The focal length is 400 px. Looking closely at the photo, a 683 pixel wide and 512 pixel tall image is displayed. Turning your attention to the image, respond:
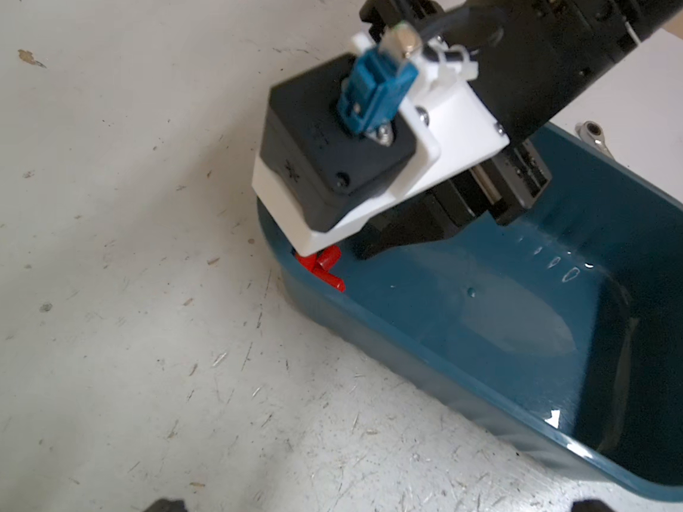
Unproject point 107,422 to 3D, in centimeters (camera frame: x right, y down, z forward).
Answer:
(-10.6, 7.2, 18.9)

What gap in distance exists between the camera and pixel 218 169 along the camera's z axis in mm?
265

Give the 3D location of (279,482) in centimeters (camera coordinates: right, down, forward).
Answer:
(-2.8, 10.0, 18.4)

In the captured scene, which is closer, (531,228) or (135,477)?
(135,477)

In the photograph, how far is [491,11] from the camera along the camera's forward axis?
5.99 inches

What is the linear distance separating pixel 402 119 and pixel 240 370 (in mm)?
143

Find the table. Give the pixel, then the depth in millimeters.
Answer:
(107, 415), 191 millimeters

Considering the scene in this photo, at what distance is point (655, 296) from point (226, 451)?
0.264m

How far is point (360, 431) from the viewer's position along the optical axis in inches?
7.85

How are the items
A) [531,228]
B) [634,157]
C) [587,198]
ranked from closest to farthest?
1. [587,198]
2. [531,228]
3. [634,157]

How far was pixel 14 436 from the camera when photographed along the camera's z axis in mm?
183

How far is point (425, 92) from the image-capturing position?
141 mm

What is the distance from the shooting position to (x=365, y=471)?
191 millimetres

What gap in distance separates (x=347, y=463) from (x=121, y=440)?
104mm

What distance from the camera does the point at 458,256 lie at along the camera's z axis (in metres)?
0.256

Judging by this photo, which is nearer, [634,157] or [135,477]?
[135,477]

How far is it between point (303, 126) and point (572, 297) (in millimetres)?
223

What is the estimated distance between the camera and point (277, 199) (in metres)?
0.136
